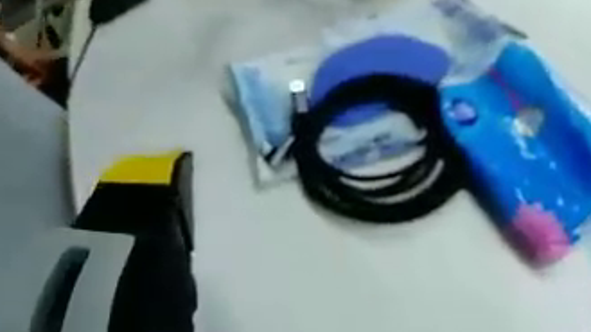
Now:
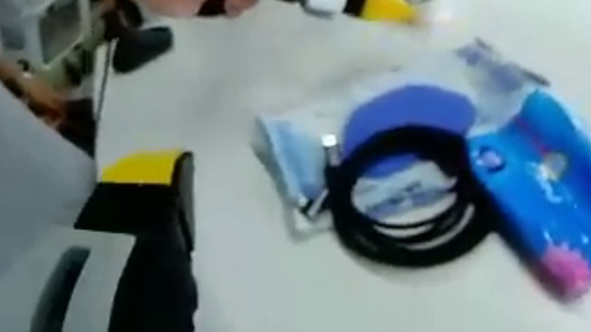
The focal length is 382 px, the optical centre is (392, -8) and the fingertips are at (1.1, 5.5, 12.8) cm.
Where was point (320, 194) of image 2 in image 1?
[285, 142]
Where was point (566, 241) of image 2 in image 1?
[540, 201]
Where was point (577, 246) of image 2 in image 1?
[552, 208]
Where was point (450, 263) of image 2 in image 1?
[418, 220]
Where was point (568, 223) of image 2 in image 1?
[543, 182]
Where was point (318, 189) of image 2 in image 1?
[284, 136]
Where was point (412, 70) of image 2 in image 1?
[387, 19]
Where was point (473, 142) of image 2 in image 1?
[445, 93]
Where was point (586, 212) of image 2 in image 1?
[563, 173]
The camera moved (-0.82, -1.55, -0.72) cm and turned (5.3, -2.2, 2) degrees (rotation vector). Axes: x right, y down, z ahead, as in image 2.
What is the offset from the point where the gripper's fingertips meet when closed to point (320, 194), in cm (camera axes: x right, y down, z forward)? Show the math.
Same point in image 1: (285, 142)
Lens distortion: noticeable, but triangulation still works here
Without the rotation = (285, 142) rotated by (-5.3, 2.2, -2) degrees = (303, 186)
Parallax in x = 303 - 320 = -17 px
Pixels from centre = 303 - 392 = -89 px
Depth = (focal length * move right - pixels from centre * move ahead) / parallax = (382 * (-0.82) - (-89) * (-0.72)) / (-17) = (-313.24 - 64.08) / (-17) = -377.32 / (-17) = 22.2 cm
Right of the camera ~ -4.7 cm
Down from the camera ~ 13.3 cm
From the fingertips = (right, down, depth) - fingertips = (-4.7, 13.3, 22.2) - (1.1, 5.5, 12.8) = (-5.8, 7.8, 9.4) cm
Between the fingers? no
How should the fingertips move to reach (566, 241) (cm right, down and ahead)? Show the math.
Same point in image 1: (540, 201)
Lens distortion: too large to triangulate
Depth by eye ~ 16.2 cm
Right of the camera ~ 9.7 cm
Down from the camera ~ 13.9 cm
From the fingertips = (right, down, depth) - fingertips = (9.7, 13.9, 16.2) - (1.1, 5.5, 12.8) = (8.6, 8.4, 3.4) cm
Between the fingers? no
